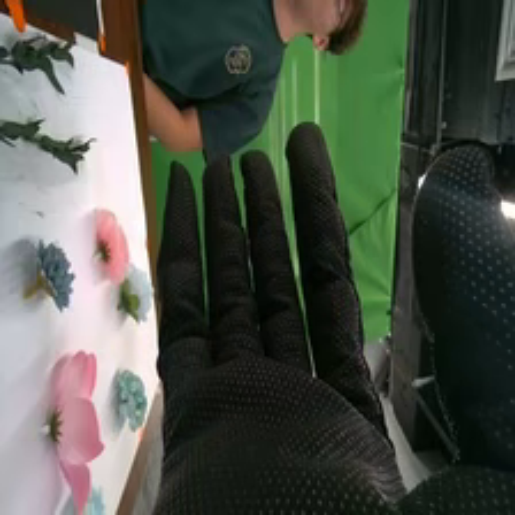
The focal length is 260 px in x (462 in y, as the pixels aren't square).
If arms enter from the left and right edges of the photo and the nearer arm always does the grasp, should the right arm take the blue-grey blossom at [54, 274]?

no

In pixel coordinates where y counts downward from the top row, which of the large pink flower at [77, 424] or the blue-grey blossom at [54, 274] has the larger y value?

the large pink flower

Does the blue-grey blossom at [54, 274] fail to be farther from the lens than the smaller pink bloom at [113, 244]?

yes

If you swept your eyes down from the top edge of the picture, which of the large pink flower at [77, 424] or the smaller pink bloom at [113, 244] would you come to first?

the smaller pink bloom

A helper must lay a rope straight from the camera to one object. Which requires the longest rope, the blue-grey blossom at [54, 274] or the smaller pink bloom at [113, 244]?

the smaller pink bloom

